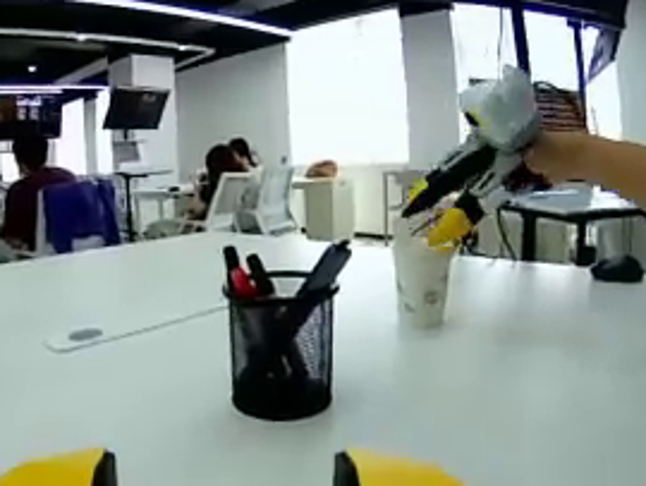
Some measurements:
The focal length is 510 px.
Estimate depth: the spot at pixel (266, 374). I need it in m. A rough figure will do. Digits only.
0.4
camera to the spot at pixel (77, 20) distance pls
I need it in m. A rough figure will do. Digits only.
4.5
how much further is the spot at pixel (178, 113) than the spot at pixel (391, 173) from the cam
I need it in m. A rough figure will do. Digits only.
1.0
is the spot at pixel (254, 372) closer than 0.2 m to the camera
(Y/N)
N
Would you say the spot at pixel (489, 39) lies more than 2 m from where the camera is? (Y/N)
Y
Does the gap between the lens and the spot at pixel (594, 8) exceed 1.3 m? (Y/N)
N
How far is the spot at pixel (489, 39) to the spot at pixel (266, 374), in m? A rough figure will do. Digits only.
4.9
